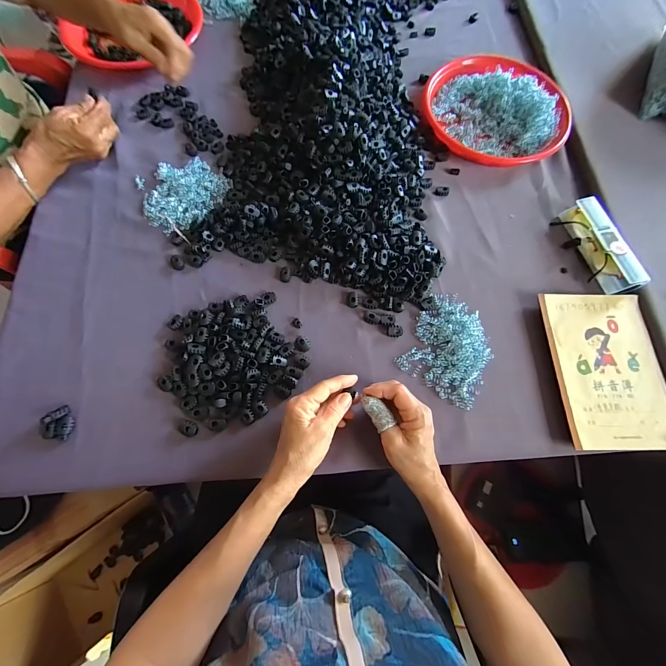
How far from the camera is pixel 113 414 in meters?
0.38

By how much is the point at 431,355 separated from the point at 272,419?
22.7 centimetres

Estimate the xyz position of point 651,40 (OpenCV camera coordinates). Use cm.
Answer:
(65.9, -60.7, 63.1)

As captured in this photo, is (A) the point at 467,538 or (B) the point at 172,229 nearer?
(A) the point at 467,538

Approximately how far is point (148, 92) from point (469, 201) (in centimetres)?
63.8

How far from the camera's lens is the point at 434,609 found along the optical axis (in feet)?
1.05

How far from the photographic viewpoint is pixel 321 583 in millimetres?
297

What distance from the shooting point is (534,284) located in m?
0.46

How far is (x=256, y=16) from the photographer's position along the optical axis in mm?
612

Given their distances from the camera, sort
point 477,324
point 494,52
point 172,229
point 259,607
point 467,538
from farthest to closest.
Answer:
1. point 494,52
2. point 172,229
3. point 477,324
4. point 467,538
5. point 259,607

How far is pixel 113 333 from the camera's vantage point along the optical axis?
1.382ft

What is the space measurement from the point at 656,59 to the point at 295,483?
951 millimetres

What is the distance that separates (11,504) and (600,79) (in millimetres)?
1467

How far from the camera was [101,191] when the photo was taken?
496 millimetres

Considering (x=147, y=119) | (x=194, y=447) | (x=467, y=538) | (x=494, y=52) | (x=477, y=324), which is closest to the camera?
(x=467, y=538)

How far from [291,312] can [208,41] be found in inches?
24.80

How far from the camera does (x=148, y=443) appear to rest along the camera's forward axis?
1.209 ft

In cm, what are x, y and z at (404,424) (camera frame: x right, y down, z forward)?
(7.8, 10.0, 33.1)

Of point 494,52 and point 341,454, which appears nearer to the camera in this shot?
point 341,454

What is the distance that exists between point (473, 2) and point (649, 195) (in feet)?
1.90

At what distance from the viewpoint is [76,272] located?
446mm

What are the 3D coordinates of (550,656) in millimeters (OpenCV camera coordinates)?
(198, 293, 276)

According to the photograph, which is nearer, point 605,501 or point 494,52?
point 605,501
